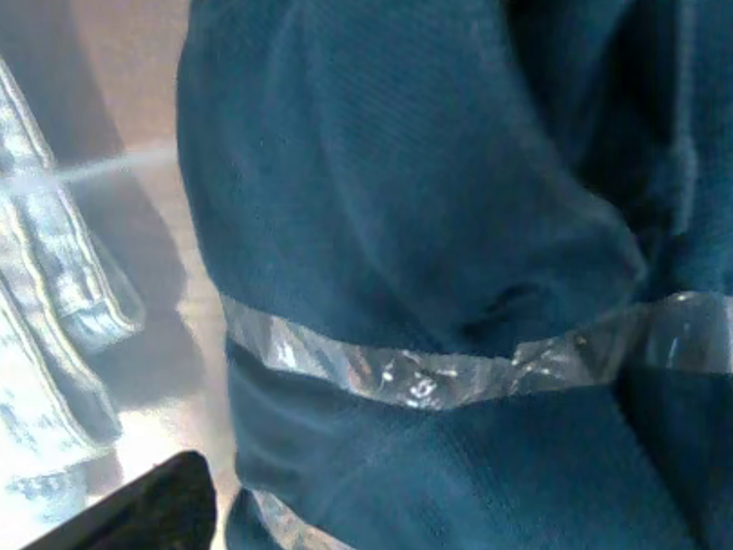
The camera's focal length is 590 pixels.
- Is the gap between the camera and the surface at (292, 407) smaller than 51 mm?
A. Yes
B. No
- B
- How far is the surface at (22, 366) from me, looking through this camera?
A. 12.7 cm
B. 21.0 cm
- B
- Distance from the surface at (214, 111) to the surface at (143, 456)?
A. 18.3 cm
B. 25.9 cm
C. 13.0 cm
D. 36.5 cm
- A
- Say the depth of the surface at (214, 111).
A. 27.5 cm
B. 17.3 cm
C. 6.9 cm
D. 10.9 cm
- D
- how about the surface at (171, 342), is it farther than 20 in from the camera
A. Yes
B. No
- B
